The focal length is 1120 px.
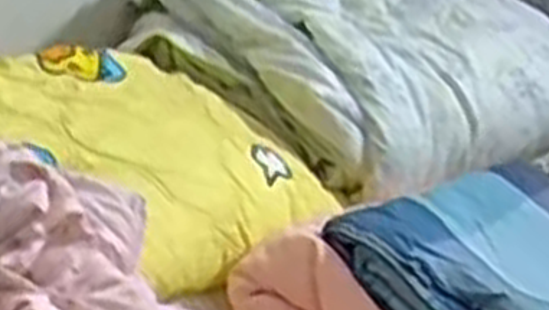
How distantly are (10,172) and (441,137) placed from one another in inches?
27.28

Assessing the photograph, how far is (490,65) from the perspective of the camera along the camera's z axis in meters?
1.352

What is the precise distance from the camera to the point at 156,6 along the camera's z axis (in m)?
1.451

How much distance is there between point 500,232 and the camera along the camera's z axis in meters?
1.149

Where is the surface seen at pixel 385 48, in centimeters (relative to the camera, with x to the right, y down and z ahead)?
(13.4, -12.9, 135.4)

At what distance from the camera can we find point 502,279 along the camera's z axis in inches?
41.50

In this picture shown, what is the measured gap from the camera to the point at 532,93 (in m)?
1.396

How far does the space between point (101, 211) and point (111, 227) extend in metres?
0.014

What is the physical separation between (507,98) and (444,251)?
391 millimetres

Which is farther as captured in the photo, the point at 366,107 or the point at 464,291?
the point at 366,107

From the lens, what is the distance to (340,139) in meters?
1.223

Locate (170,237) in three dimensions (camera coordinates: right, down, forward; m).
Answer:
(-0.091, 0.072, 0.981)

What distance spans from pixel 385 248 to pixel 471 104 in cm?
39.8

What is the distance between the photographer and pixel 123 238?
2.795 feet

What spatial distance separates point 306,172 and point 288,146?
0.142 ft

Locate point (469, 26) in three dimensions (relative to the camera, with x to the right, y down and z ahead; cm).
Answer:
(24.8, -16.3, 142.5)

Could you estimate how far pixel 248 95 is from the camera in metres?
1.267

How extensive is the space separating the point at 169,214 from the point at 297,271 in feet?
0.410

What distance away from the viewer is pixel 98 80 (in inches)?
44.74
